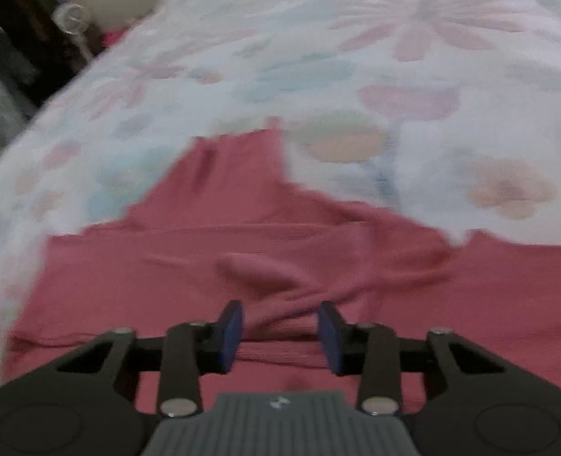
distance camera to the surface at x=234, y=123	40.8 cm.
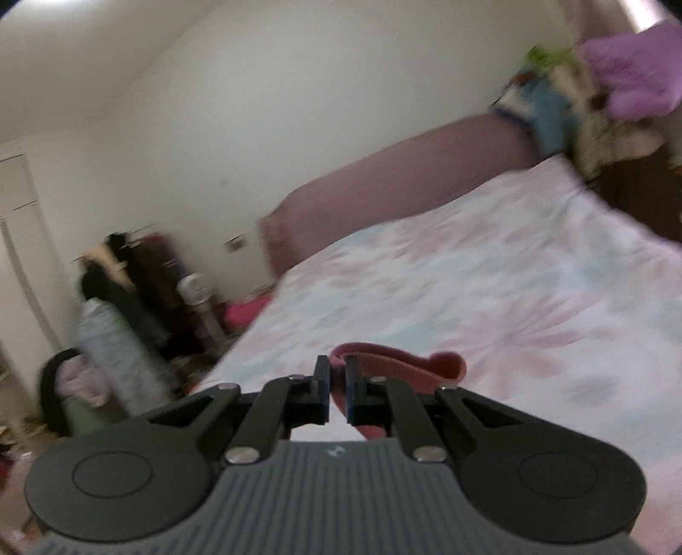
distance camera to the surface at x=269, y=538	3.7 cm.
